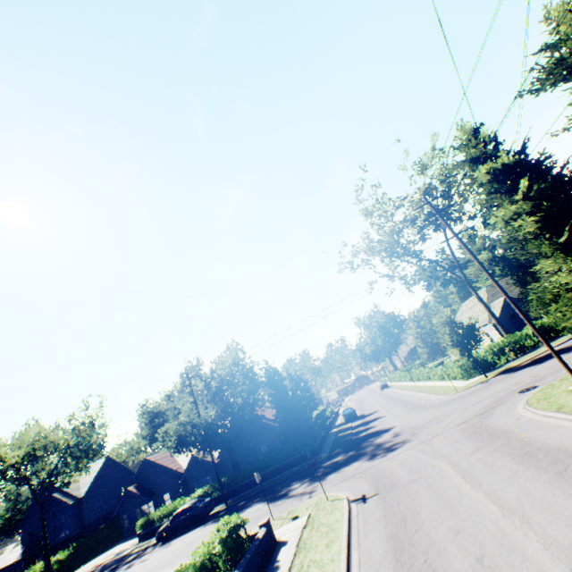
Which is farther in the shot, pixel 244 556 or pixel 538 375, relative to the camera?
pixel 538 375

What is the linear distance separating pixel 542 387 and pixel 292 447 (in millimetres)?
20982

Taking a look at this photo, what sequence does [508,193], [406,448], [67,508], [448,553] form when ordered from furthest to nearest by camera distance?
1. [67,508]
2. [406,448]
3. [508,193]
4. [448,553]

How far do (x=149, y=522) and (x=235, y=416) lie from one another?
1318 centimetres

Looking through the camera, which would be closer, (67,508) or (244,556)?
(244,556)

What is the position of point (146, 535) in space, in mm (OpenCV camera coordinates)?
(-13541, 24183, 27688)

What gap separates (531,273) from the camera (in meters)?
24.3

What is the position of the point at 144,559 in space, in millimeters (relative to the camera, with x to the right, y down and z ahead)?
(-10363, 19974, 20922)

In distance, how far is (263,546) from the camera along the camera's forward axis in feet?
36.5

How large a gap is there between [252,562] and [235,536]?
6.15ft

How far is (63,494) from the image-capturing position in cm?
3991

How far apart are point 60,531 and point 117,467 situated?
11.2 metres

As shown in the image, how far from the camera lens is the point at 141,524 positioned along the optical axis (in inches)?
1125

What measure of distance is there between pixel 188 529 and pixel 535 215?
31.6 meters

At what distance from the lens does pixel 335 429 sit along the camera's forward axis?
38.5m

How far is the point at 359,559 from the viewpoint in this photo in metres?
8.28

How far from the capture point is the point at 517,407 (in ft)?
44.7

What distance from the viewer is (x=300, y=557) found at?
9.77 m

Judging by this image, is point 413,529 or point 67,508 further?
point 67,508

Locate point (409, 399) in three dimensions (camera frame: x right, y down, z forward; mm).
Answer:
(14377, 13132, 33219)

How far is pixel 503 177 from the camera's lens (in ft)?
43.4

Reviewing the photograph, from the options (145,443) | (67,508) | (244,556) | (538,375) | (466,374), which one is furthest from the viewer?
(145,443)

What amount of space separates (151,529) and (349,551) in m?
28.6
